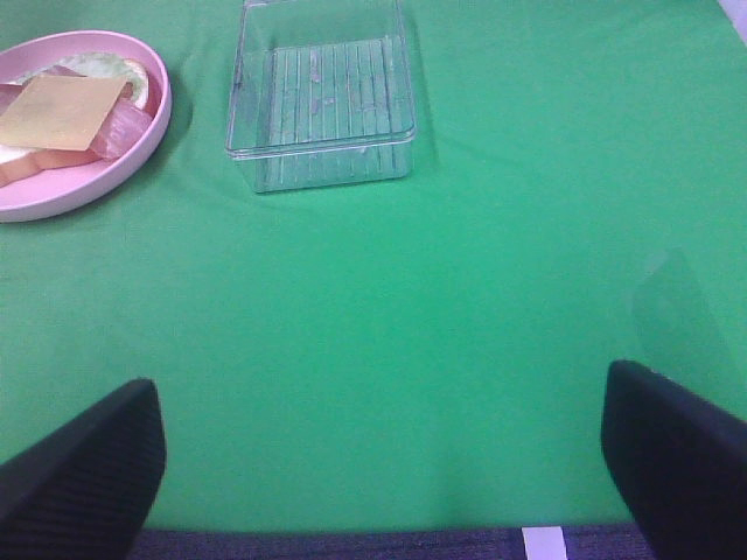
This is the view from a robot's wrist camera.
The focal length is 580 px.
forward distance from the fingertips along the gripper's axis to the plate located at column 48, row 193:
33.9 centimetres
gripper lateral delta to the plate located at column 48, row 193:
Left by 24.0 centimetres
